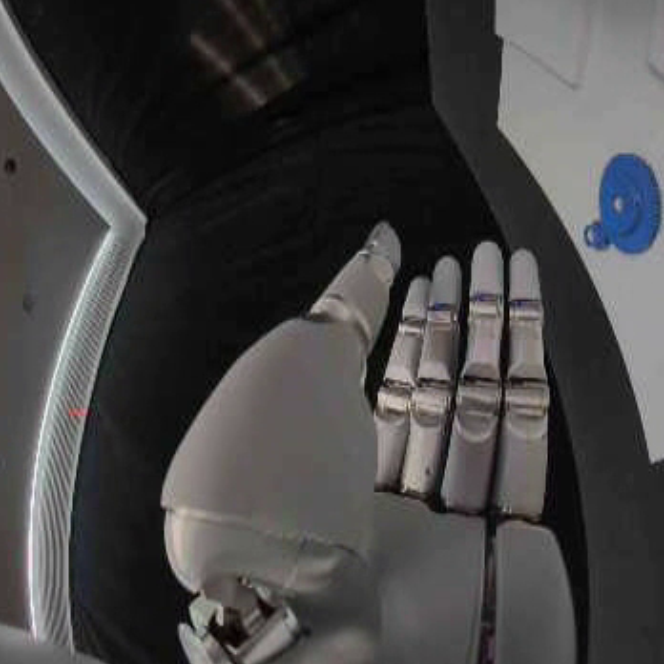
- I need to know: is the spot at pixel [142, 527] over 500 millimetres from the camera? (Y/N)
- Y
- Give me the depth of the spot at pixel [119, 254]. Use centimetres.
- 142.2 centimetres
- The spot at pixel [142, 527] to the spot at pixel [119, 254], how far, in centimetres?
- 139.8 centimetres
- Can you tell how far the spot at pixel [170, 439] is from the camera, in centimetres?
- 87.5 centimetres
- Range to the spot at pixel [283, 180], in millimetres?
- 1049 millimetres
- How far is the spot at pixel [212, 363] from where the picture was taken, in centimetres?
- 89.0 centimetres
